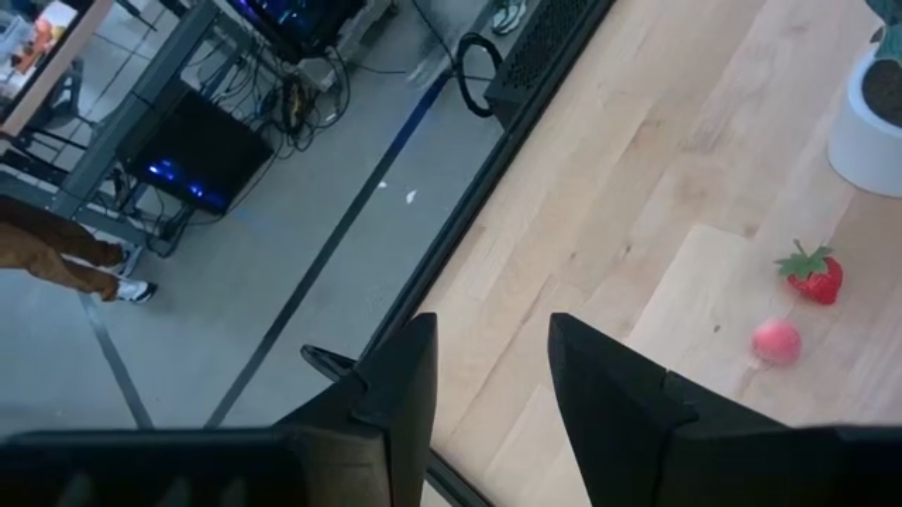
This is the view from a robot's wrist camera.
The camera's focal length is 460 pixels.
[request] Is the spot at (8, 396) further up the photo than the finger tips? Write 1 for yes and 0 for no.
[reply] 0
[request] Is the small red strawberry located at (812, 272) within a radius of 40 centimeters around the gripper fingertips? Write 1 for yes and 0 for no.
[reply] 1
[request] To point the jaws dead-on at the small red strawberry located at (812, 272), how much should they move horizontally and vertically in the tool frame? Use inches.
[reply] 9.9 inches right / 2.6 inches down
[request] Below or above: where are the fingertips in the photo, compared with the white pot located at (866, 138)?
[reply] below
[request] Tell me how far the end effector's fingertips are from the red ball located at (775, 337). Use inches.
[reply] 12.3 inches
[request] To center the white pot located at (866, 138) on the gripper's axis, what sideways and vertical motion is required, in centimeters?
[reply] 28.2 centimeters right / 2.6 centimeters up
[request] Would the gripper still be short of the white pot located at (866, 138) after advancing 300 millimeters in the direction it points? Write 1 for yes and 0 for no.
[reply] 0
